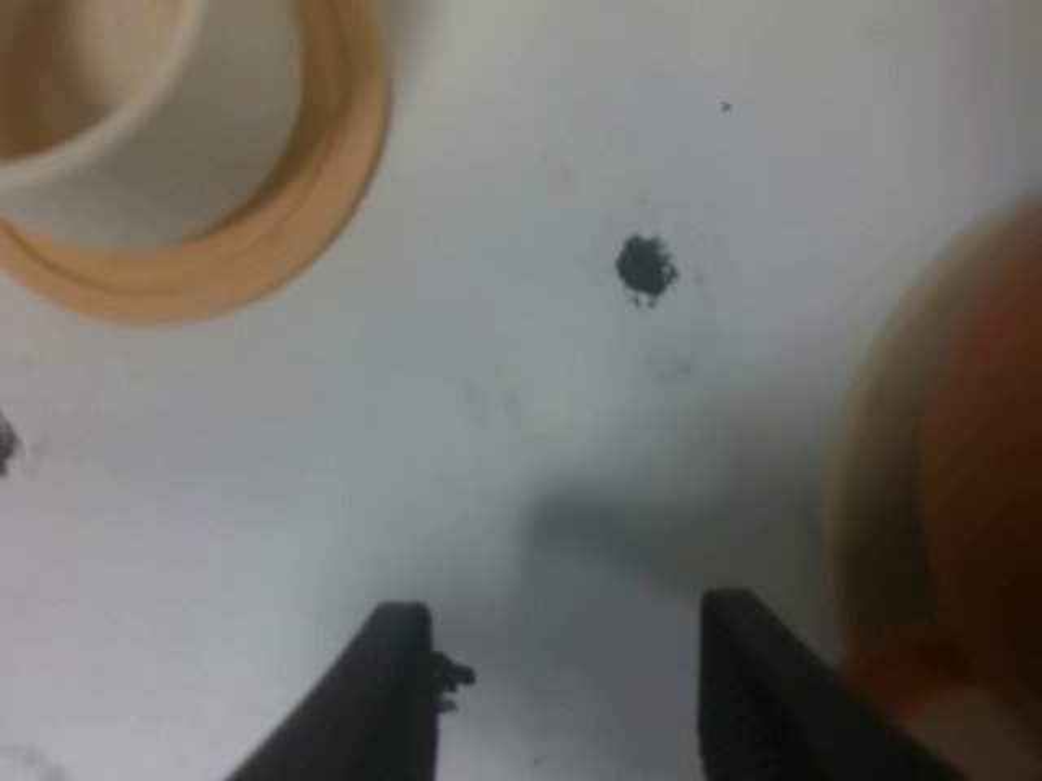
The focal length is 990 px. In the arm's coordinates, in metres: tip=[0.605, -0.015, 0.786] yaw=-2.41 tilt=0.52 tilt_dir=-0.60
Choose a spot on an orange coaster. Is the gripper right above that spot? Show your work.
Orange coaster: at (201, 277)
Where the gripper would land: (559, 611)
Error right in the picture ~ -0.055 m
Error up in the picture ~ 0.051 m
Picture right, in the arm's axes = (cos(yaw), sin(yaw)) = (cos(-2.41), sin(-2.41)) = (-0.744, -0.668)
Picture up, in the arm's axes = (-sin(yaw), cos(yaw)) = (0.668, -0.744)
Move = error right * picture right + error up * picture up = -0.055 * (-0.744, -0.668) + 0.051 * (0.668, -0.744) = (0.075, -0.001) m
New position = tip + move = (0.605, -0.015) + (0.075, -0.001) = (0.680, -0.016) m
Length of the move = sqrt(0.075**2 + (-0.001)**2) = 0.075 m
Lined up (within 0.02 m)? 0.075 >= 0.02, so no
